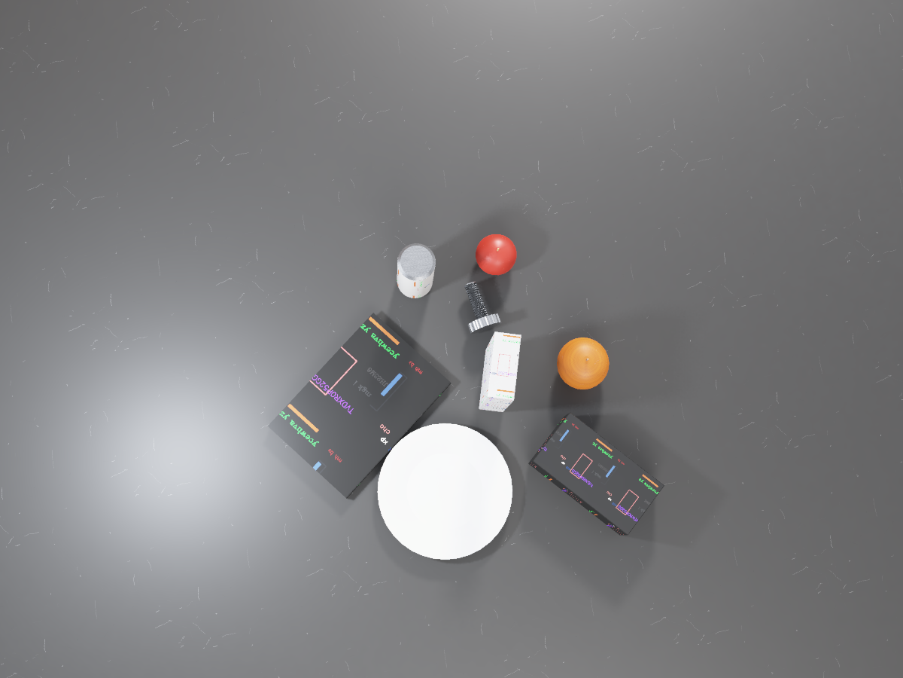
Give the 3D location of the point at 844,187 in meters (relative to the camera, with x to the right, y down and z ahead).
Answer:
(0.606, -0.233, 1.844)

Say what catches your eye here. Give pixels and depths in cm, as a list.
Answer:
- box [500, 372]: 160.7 cm

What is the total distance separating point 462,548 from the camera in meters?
1.71

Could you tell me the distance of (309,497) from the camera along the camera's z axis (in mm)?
1729

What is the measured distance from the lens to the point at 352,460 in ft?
5.66

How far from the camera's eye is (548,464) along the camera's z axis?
1692mm

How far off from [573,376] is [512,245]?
214 mm

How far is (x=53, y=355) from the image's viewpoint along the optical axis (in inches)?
68.66

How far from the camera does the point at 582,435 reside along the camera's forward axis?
1700 millimetres

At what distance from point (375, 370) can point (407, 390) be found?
5.6 cm

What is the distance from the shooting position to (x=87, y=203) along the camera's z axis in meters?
1.78

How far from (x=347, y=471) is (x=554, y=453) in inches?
11.73

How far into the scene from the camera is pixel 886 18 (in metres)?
1.89

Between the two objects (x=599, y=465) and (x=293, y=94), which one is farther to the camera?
(x=293, y=94)

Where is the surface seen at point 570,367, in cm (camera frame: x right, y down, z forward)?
(17.0, 4.0, 171.5)

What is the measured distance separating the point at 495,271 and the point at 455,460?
0.926 ft
